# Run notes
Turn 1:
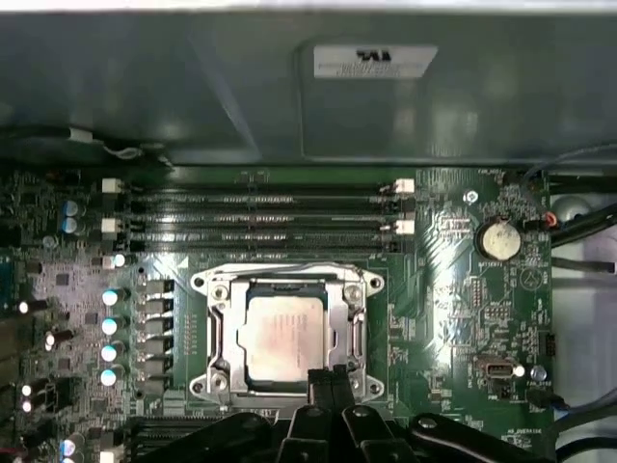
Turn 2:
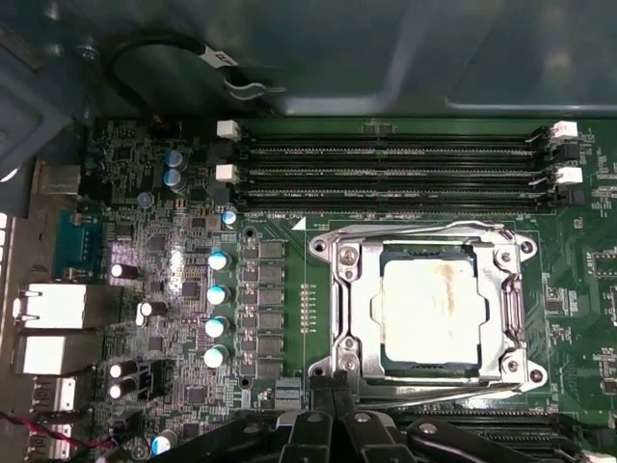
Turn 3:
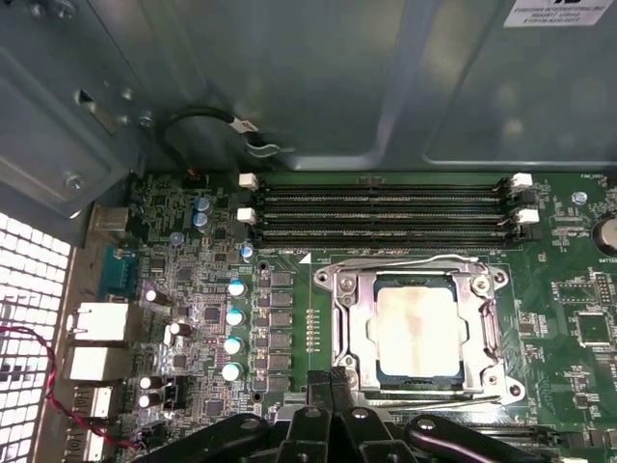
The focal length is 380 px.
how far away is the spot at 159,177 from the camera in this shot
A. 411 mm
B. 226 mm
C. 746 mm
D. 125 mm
B
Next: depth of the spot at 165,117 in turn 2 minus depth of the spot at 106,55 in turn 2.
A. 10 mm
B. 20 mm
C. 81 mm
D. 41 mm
D
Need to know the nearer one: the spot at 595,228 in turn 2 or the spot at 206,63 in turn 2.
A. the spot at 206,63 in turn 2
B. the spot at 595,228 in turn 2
A
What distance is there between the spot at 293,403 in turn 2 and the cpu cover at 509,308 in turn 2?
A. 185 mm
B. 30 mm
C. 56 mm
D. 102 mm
D
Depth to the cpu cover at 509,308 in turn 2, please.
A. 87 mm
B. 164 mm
B
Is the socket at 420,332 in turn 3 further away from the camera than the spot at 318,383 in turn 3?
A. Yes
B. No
A
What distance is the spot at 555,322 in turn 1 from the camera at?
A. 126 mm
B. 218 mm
B
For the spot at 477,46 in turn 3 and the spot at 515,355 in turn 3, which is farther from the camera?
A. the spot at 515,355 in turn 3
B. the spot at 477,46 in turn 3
A
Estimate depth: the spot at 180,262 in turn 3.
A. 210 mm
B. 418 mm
A
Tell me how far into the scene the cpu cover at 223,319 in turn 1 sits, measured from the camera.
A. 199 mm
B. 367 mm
A
